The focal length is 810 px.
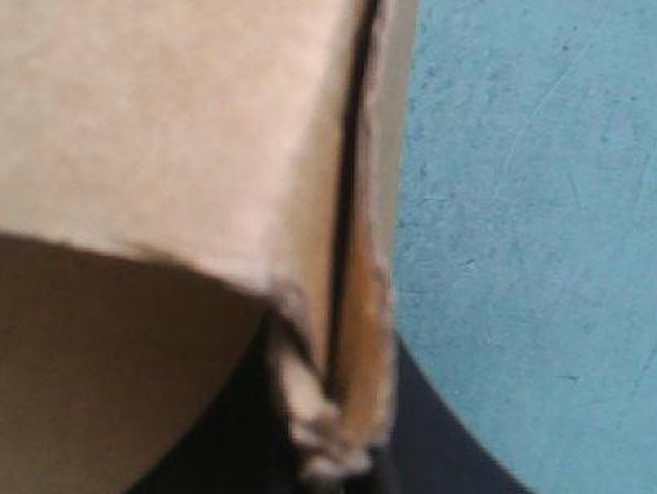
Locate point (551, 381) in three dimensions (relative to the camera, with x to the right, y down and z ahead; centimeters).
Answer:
(7.5, 4.5, 28.3)

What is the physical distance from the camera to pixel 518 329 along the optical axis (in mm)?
286

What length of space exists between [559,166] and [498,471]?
230 millimetres

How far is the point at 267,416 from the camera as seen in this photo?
0.298 ft

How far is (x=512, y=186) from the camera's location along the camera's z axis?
295 mm

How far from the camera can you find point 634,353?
0.285 metres

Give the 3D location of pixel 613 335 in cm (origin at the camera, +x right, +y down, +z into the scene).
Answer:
(9.8, 3.0, 28.6)

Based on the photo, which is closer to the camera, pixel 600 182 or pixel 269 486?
pixel 269 486

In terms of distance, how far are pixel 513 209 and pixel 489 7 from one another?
8.1 cm

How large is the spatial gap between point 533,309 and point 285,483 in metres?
0.221

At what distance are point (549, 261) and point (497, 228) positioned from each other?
0.021 m

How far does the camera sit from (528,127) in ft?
0.982

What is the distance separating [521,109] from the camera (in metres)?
0.301

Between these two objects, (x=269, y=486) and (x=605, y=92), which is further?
(x=605, y=92)

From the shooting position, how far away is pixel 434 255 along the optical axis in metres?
0.290

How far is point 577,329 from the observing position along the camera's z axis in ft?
0.939

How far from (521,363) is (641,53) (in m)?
0.127

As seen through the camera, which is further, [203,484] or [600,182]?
[600,182]

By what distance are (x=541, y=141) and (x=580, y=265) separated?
4.7 centimetres

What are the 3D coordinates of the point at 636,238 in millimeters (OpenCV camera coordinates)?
(109, -3, 292)

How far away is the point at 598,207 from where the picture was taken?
294mm
